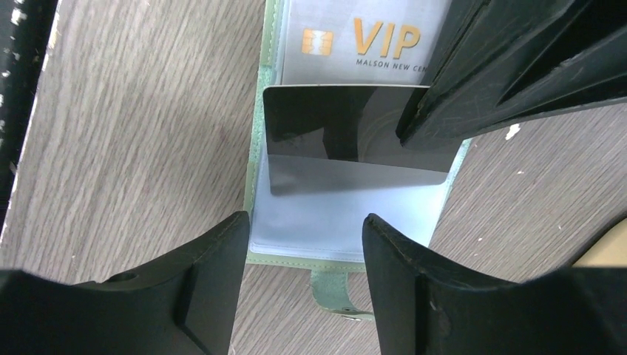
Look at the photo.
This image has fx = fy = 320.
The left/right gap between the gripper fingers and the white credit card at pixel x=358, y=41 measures 2.2 cm right.
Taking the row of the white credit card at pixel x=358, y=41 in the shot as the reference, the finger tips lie below it.
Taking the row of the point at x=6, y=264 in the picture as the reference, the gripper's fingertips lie above it.
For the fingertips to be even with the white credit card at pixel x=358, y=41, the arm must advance 3.7 cm.
